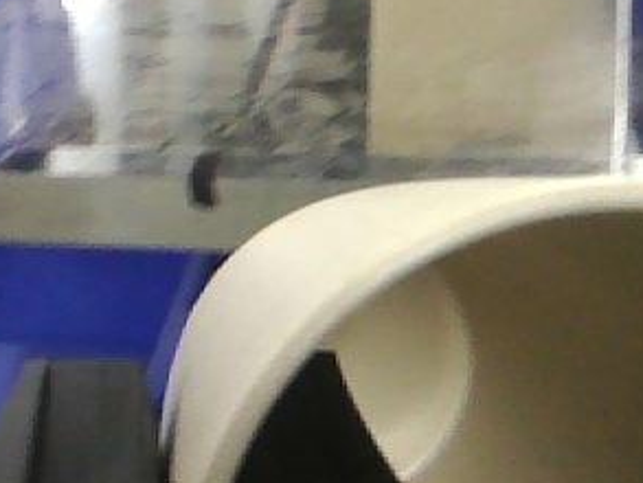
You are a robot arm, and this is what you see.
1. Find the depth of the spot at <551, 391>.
About 18.1 centimetres.
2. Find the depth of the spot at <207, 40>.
About 90.5 centimetres.
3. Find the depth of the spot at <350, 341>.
About 18.8 centimetres.
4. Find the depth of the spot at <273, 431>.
About 10.6 centimetres.
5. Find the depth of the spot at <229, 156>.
About 73.0 centimetres.
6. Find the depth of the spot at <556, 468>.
About 18.0 centimetres.
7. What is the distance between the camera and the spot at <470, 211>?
About 10.1 centimetres.
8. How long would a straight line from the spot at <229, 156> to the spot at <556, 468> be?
About 56.6 centimetres.
